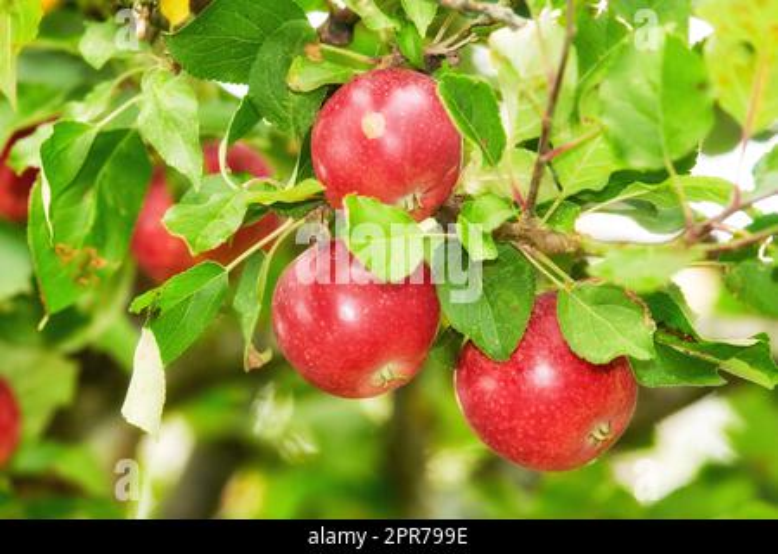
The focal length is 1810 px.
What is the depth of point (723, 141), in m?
0.87
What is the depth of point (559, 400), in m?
0.70
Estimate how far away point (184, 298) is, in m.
0.69
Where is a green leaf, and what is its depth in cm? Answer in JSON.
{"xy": [85, 210], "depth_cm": 80.2}
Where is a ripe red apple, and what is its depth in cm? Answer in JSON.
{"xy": [545, 399], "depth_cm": 69.6}
